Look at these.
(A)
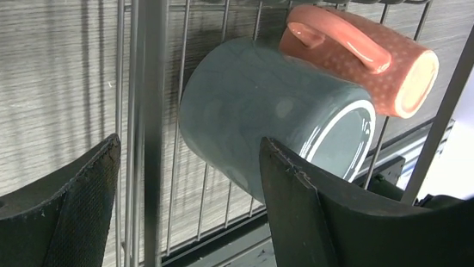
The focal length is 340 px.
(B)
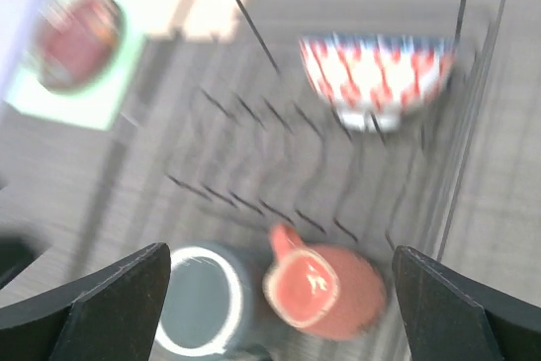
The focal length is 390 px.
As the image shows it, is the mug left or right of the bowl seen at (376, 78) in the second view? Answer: left
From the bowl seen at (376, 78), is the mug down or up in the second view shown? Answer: down
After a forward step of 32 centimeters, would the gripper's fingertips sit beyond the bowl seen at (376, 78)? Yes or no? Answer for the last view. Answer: yes
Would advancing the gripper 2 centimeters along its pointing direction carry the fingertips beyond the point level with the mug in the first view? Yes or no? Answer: no
